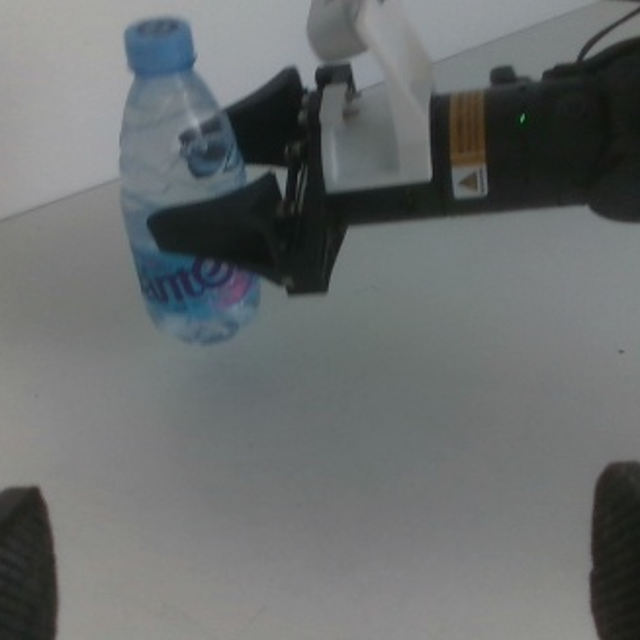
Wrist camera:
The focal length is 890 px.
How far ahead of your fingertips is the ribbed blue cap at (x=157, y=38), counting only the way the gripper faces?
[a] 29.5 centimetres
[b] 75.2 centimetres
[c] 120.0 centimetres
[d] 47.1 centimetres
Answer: [a] 29.5 centimetres
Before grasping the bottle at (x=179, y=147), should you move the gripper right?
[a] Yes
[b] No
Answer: [b] No
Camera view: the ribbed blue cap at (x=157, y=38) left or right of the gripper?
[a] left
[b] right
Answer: [a] left
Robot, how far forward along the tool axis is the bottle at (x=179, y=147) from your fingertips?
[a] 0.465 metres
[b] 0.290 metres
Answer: [b] 0.290 metres
